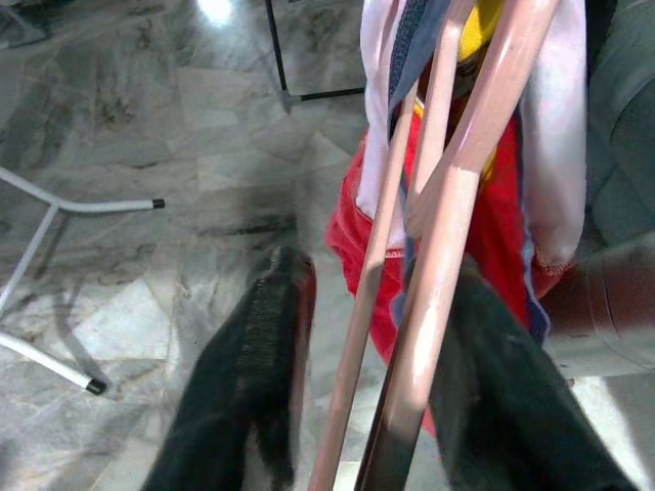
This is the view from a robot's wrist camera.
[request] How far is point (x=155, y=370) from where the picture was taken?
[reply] About 0.874 m
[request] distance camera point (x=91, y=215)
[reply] About 1.140 m
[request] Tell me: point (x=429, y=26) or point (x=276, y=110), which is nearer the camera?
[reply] Point (x=429, y=26)
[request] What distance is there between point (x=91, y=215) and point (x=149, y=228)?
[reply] About 0.198 m
